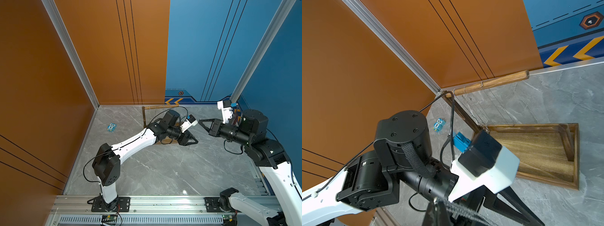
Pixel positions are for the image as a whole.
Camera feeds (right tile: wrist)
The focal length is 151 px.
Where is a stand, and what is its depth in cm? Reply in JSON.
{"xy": [575, 155], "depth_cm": 35.4}
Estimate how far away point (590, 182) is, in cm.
34.3
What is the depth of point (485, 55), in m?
0.664
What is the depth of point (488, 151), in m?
0.151
